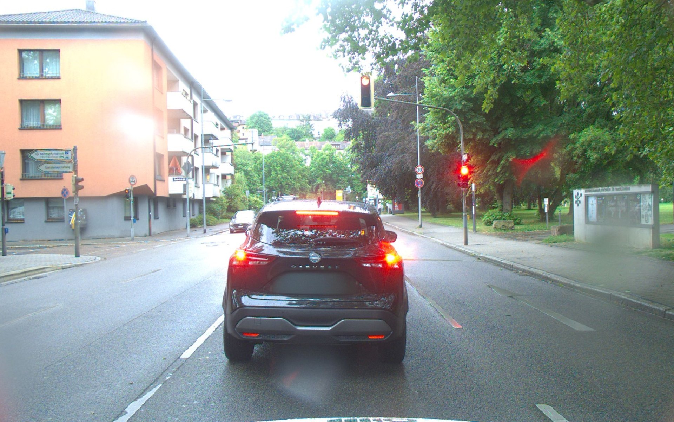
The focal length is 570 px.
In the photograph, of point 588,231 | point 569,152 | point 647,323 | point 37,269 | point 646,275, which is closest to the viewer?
point 647,323

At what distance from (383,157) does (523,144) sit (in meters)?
26.4

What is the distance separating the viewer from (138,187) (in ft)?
110

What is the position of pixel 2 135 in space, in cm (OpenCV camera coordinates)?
(-1966, -397, 3279)

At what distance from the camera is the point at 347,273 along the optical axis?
5.12 metres

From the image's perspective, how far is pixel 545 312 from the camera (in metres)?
8.60

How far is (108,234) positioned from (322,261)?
103 feet

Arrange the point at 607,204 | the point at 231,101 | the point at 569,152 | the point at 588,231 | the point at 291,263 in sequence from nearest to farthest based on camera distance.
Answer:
1. the point at 291,263
2. the point at 607,204
3. the point at 588,231
4. the point at 569,152
5. the point at 231,101

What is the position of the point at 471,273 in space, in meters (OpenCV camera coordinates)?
(3.16, 1.53, 13.90)

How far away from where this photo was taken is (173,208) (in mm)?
41946

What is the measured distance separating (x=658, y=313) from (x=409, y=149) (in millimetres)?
35986

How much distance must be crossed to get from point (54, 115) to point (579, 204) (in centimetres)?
2902

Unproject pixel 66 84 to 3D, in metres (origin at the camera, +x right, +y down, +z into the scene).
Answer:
(-16.09, -6.79, 33.01)

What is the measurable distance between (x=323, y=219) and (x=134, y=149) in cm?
3085

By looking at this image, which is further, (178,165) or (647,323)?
(178,165)

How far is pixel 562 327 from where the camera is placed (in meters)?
7.57

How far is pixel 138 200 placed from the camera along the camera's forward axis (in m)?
34.7

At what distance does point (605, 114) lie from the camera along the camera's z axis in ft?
96.8

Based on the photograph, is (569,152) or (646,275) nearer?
(646,275)

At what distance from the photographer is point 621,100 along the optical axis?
1449cm

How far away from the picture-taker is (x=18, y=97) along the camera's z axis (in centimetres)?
3285

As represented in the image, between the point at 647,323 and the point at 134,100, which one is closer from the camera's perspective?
the point at 647,323

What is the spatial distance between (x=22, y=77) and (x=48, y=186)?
20.8 feet
